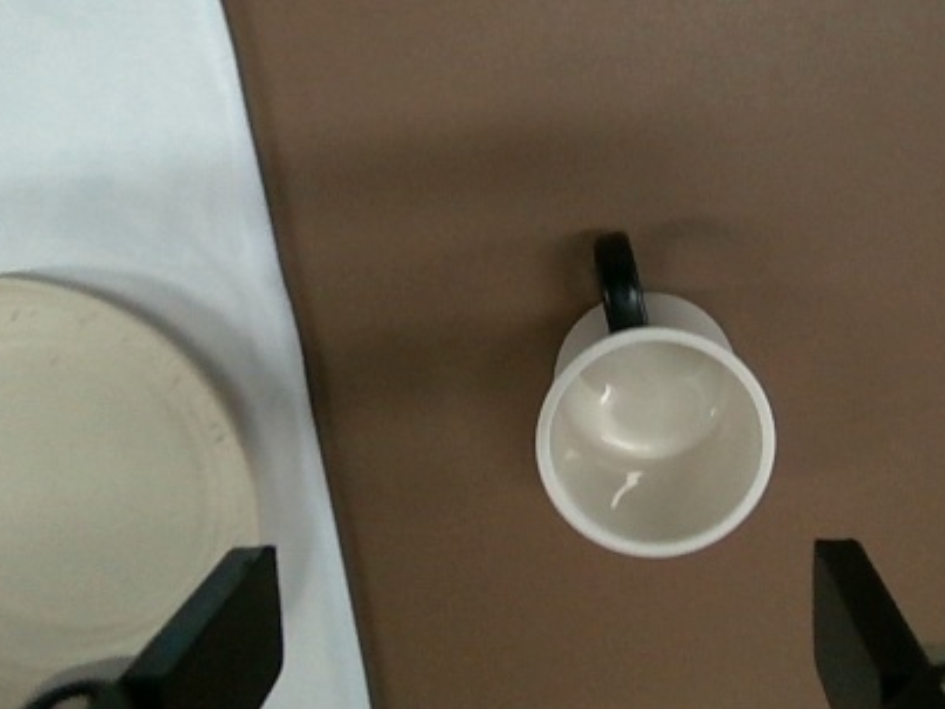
Lining my fingers up with the white mug @ (656, 441) takes a sideways move of 37 millimeters to the right.
In the gripper's forward direction, the gap from the tips to the white mug @ (656, 441) measures 270 millimeters.
